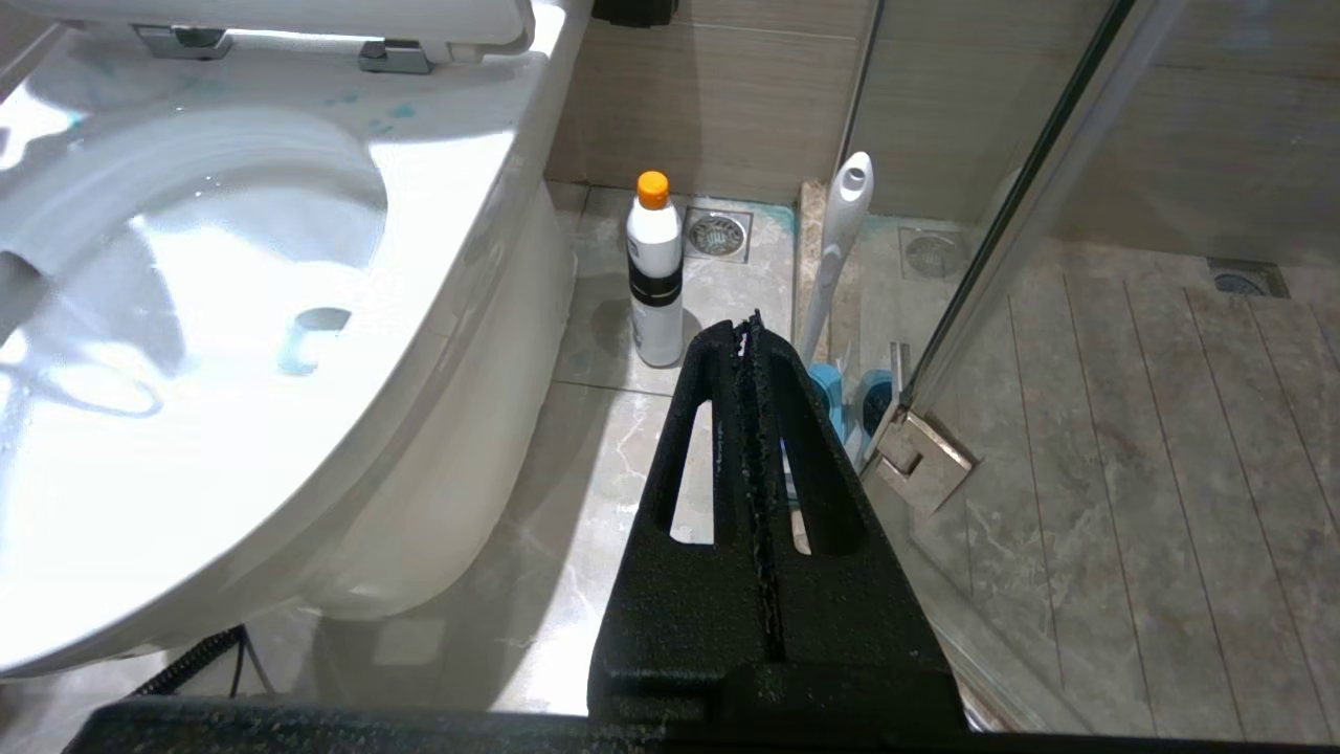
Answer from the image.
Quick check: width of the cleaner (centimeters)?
6.1 centimetres
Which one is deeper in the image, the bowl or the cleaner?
the cleaner
